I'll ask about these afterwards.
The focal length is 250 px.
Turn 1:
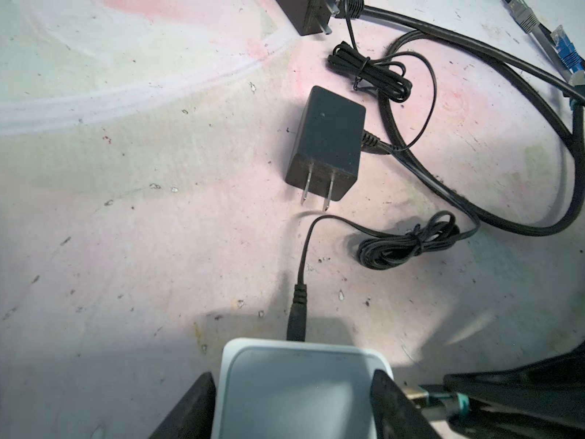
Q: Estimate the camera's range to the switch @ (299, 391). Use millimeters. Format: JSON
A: {"estimate_mm": 84}
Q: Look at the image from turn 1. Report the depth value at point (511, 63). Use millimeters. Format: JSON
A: {"estimate_mm": 257}
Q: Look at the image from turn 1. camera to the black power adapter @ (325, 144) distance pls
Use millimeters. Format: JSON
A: {"estimate_mm": 131}
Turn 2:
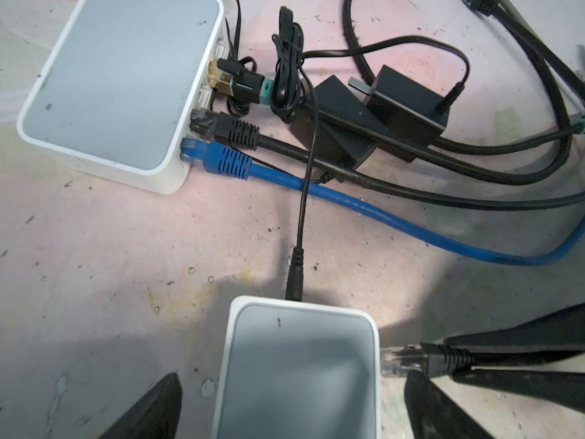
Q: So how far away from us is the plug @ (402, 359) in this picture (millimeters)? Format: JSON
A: {"estimate_mm": 113}
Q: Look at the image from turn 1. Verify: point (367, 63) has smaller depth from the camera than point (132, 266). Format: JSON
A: {"estimate": false}
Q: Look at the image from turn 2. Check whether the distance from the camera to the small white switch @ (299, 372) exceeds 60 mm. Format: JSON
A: {"estimate": true}
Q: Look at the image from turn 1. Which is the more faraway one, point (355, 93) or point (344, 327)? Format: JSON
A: {"estimate": "point (355, 93)"}
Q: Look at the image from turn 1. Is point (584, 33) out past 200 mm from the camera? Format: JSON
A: {"estimate": true}
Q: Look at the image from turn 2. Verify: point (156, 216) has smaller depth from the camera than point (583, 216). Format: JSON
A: {"estimate": true}
